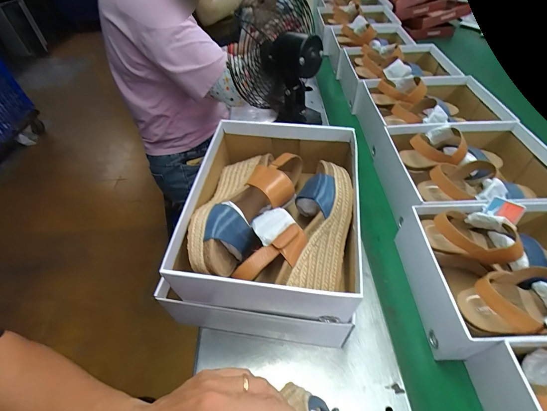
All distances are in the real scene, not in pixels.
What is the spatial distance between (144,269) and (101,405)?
54.43 inches

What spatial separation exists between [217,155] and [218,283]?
244mm

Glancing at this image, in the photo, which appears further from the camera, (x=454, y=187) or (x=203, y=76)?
(x=203, y=76)

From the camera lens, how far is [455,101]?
2.616 ft

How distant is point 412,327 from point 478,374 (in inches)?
3.73

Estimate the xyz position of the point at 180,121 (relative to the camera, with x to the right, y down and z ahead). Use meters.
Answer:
(-0.263, -0.236, 0.790)

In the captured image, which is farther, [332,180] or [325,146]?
[325,146]

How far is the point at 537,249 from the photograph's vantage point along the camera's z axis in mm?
453

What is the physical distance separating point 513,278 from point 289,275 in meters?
0.32

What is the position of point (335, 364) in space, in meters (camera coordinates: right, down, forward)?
(0.091, 0.233, 0.410)

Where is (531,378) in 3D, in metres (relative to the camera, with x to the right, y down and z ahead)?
(0.339, 0.228, 0.369)

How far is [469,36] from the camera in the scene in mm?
1338

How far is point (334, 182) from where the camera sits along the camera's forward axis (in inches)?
15.23

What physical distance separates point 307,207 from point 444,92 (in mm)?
702

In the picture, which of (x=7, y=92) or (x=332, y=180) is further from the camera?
(x=7, y=92)

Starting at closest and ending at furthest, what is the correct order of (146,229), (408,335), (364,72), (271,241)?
(271,241)
(408,335)
(364,72)
(146,229)

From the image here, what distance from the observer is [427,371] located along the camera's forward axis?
40.0 centimetres

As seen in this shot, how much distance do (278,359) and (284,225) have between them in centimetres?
22.0

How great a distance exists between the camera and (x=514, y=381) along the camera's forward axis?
361mm

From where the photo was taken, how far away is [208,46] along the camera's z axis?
62.5 centimetres

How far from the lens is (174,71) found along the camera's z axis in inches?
24.91

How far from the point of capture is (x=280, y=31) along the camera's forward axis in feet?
1.74

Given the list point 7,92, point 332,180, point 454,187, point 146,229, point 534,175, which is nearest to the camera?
point 332,180
